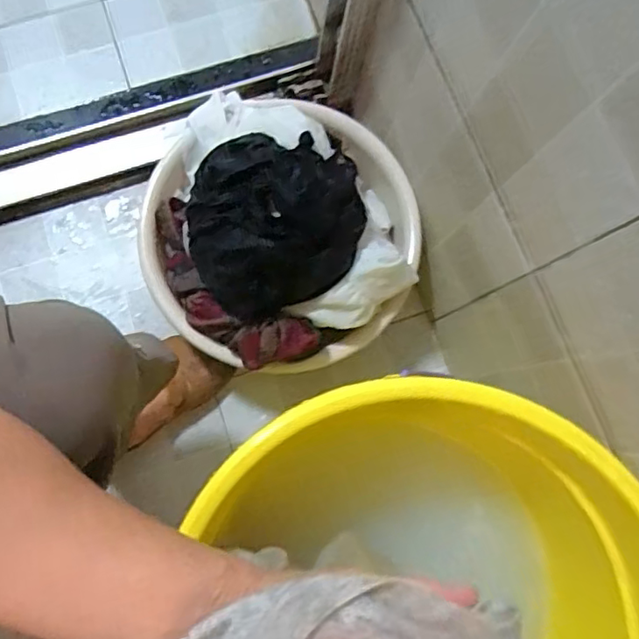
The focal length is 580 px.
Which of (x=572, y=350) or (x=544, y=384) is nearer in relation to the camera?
(x=572, y=350)

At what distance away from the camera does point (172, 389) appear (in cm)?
68.3

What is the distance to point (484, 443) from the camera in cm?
56.3

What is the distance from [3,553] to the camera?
0.822ft

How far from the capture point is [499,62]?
44.8 centimetres

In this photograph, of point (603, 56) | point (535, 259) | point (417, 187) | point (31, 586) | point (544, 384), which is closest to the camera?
point (31, 586)

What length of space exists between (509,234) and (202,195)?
294mm

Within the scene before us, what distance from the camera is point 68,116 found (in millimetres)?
744

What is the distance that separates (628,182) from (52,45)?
76.2cm

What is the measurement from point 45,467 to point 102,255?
0.549 m

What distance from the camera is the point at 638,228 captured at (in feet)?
1.208

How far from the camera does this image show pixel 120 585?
26.4 cm

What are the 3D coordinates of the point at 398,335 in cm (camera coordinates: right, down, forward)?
(10.1, 1.8, 78.0)

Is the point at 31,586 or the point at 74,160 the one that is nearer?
the point at 31,586

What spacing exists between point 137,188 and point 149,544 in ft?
1.946

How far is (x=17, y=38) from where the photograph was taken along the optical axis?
759mm

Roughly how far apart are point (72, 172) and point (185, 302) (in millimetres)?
266

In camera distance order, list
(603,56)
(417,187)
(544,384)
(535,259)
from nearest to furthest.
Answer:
1. (603,56)
2. (535,259)
3. (544,384)
4. (417,187)

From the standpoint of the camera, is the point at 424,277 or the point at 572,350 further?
the point at 424,277

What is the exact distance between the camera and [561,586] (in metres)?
0.586

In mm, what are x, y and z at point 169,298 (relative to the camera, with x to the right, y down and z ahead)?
(-169, -25, 637)

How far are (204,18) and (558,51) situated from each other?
0.578 m

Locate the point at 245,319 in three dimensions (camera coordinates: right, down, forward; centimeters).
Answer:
(-7.7, -0.2, 59.2)
